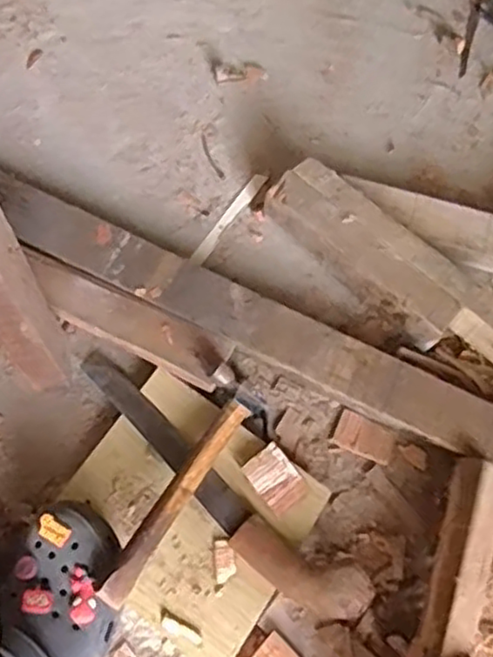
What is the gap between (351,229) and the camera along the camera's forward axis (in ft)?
2.530

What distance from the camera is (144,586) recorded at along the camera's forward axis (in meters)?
0.677

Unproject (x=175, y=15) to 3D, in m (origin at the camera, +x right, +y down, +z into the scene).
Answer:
(-0.101, -0.447, 0.950)

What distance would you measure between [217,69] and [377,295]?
39.1 cm

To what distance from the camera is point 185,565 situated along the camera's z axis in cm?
68.4

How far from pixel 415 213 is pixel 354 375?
0.696ft

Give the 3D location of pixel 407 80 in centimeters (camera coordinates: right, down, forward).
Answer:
(22.0, -34.1, 93.8)

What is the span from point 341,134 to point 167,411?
1.390 feet

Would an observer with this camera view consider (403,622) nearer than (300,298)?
Yes

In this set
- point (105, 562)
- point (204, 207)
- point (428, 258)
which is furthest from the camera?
point (204, 207)

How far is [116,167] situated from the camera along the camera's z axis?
33.76 inches

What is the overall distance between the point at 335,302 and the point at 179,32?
0.453 meters

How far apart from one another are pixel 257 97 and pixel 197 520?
542 millimetres

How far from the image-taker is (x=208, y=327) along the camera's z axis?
75.2 centimetres

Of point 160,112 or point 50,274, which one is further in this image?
point 160,112

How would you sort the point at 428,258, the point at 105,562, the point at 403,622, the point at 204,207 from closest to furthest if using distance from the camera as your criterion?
1. the point at 105,562
2. the point at 403,622
3. the point at 428,258
4. the point at 204,207

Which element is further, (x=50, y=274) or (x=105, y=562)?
(x=50, y=274)

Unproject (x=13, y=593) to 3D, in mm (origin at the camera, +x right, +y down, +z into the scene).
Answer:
(-211, 240, 635)

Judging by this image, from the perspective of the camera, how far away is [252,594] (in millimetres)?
684

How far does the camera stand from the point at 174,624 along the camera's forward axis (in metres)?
0.672

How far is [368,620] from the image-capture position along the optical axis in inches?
27.54

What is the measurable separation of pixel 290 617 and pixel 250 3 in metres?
0.797

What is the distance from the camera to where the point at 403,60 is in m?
0.947
